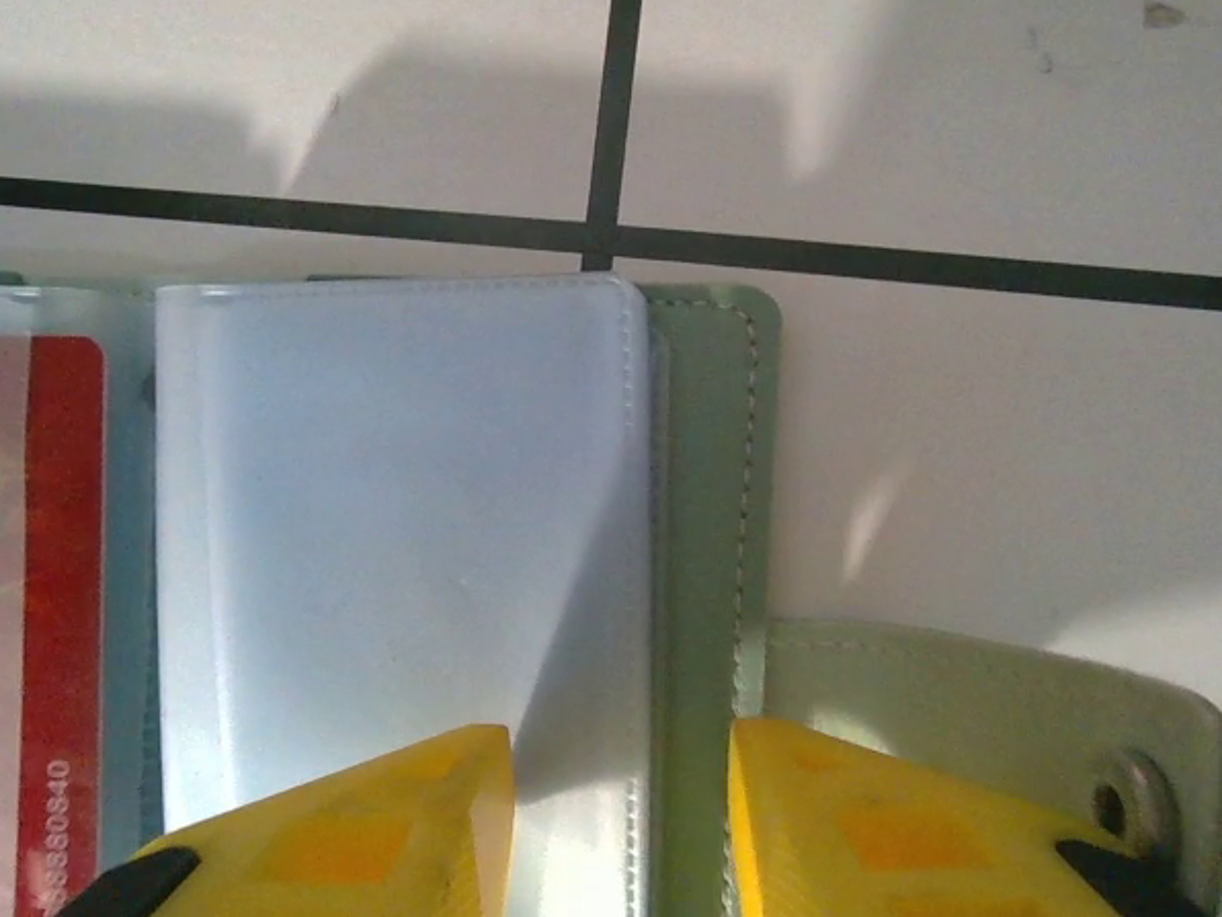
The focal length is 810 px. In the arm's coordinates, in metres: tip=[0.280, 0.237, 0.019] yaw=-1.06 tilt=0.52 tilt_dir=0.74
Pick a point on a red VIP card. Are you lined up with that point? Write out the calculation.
Red VIP card: pixel (23, 401)
Going straight down, the gripper lands at: (621, 757)
Error right in the image ≈ -0.073 m
Error up in the image ≈ 0.044 m
Image right, in the arm's axes = (cos(yaw), sin(yaw)) = (cos(-1.06), sin(-1.06)) = (0.489, -0.872)
Image up, in the arm's axes = (-sin(yaw), cos(yaw)) = (0.872, 0.489)
Move = error right × image right + error up × image up = -0.073 × (0.489, -0.872) + 0.044 × (0.872, 0.489) = (0.003, 0.085) m
Goal = tip + move = (0.280, 0.237) + (0.003, 0.085) = (0.283, 0.322) m
Length of the move = √(0.003² + 0.085²) = 0.085 m
Lined up (within 0.02 m)? 0.085 ≥ 0.02, so no
